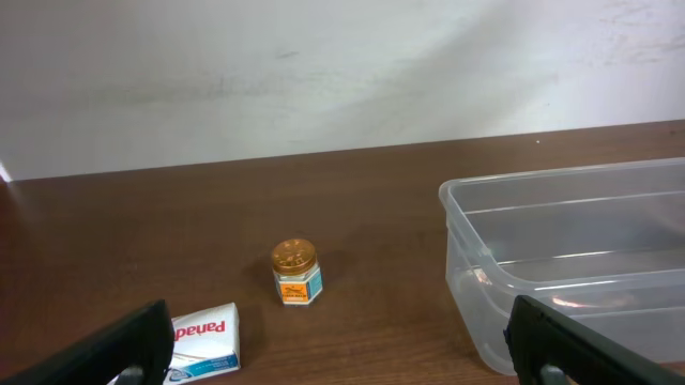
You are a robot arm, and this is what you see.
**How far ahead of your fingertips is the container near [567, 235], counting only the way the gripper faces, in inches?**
8.1 in.

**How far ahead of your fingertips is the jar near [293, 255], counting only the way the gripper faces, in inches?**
6.9 in.

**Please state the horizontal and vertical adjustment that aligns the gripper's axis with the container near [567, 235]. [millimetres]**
It's 212 mm right and 107 mm down.

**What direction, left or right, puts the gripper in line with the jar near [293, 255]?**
Left, I think.

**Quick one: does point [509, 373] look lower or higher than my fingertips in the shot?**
Point [509, 373] is lower in the shot.

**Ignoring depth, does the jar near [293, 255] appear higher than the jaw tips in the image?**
Yes.

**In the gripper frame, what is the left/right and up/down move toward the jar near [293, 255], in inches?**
It's 1.7 in left and 4.2 in down in the gripper's frame.

